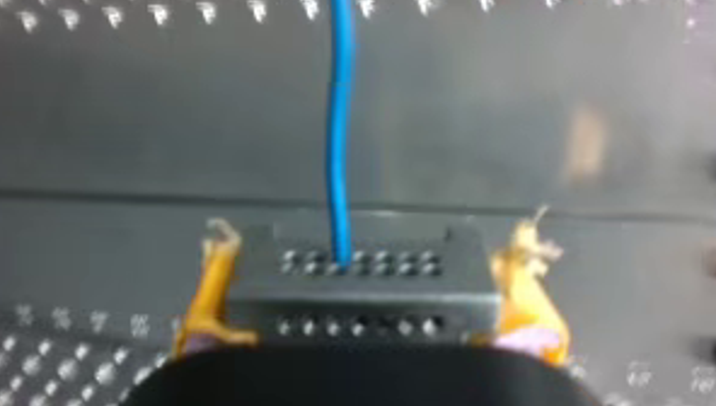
- Depth order question: does point (x=552, y=8) come after point (x=187, y=56) going away from the camera? Return a boolean.
- false
- Depth order question: does the dark grey rectangular connector at (x=361, y=312) come after point (x=172, y=209) going away from the camera? Return a boolean.
- false
- Depth order question: does point (x=158, y=325) come after point (x=518, y=184) going away from the camera? Return a boolean.
- true
- Depth order question: does point (x=291, y=119) come after point (x=1, y=281) going away from the camera? Return a boolean.
- false
